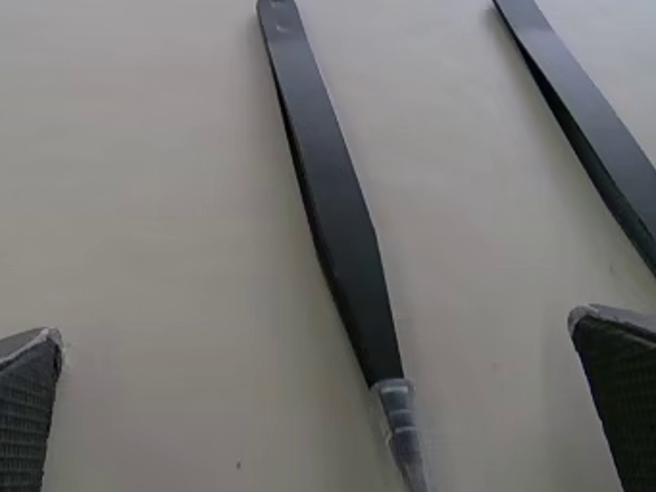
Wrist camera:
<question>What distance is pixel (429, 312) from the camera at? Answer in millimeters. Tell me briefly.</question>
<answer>I'd say 110 mm.</answer>
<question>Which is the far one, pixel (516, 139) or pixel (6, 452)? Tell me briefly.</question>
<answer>Pixel (516, 139) sits farther back.</answer>
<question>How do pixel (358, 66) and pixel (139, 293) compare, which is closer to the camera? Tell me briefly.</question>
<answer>The closer one is pixel (139, 293).</answer>
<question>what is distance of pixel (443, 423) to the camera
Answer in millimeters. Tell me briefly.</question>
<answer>Close to 99 mm.</answer>
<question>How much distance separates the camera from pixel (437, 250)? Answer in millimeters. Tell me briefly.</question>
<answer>Somewhere near 118 mm.</answer>
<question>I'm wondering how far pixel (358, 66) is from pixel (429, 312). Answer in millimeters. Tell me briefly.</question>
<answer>Just about 56 mm.</answer>
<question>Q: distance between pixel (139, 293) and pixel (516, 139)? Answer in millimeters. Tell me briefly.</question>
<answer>I get 73 mm.</answer>
